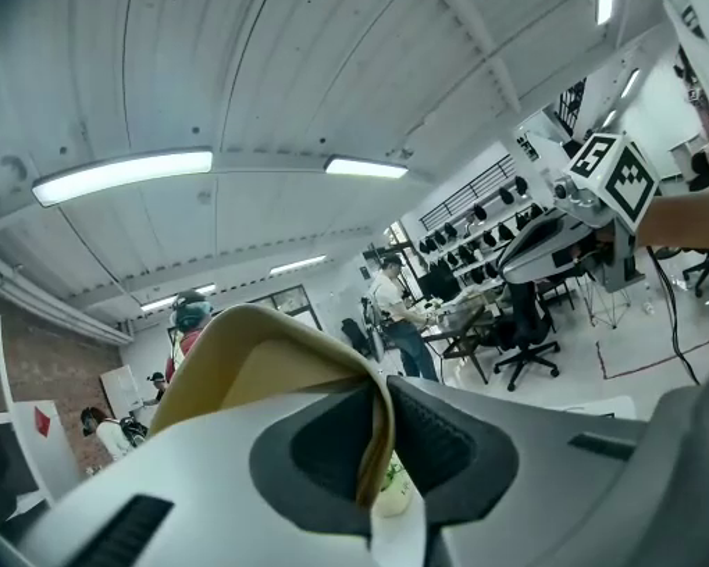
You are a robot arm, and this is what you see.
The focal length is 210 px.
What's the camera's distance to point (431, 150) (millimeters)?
About 2743 millimeters from the camera.
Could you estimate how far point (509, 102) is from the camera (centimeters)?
That's 187.3 centimeters.
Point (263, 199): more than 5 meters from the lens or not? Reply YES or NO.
NO.
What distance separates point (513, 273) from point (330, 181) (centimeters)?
Around 278.5 centimeters, point to point.
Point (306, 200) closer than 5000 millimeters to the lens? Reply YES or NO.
YES.
